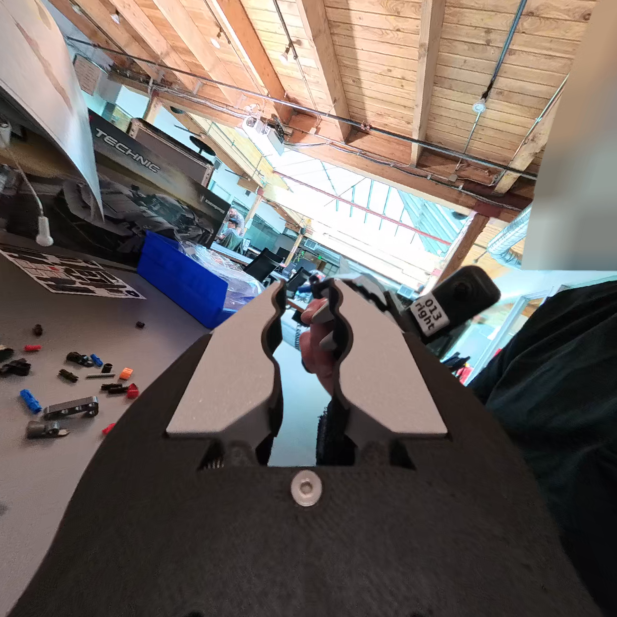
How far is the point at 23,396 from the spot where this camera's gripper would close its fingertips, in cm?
23.3

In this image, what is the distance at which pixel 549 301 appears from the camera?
1.088 ft

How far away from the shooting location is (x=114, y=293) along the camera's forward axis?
0.441 m

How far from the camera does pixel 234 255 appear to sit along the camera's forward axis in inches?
122.80

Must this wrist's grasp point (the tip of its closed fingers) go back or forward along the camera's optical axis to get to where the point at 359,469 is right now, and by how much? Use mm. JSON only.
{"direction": "back", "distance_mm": 100}

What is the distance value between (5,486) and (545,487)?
365 millimetres

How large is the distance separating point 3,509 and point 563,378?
0.418m

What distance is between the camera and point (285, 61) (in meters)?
3.370

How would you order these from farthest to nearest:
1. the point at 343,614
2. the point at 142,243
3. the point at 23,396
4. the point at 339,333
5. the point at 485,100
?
the point at 485,100
the point at 142,243
the point at 23,396
the point at 339,333
the point at 343,614

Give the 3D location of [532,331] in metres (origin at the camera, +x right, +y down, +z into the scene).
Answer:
(0.275, 0.028, 0.318)

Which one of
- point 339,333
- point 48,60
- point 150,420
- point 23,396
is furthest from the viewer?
point 48,60

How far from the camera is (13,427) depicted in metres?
0.176

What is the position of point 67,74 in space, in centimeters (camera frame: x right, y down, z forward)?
(-26.4, -25.6, 28.3)

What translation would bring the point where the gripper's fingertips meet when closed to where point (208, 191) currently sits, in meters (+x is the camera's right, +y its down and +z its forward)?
(-0.264, -0.293, 0.531)

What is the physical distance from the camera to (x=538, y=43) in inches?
82.44

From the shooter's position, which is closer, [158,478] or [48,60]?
[158,478]

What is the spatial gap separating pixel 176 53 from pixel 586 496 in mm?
7193

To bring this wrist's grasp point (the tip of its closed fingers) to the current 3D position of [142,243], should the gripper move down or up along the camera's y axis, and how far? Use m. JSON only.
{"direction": "up", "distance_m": 0.142}

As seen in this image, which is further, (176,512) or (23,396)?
(23,396)

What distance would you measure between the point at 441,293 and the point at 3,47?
1.364 feet

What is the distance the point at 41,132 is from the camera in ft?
0.709

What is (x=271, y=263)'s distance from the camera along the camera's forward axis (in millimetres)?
2708

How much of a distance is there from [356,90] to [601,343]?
4.466 m

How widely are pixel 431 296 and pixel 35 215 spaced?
676mm

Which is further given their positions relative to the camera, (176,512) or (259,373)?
(259,373)

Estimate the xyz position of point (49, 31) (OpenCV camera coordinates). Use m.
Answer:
(-0.268, -0.287, 0.269)

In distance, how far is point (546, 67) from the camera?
7.275 feet
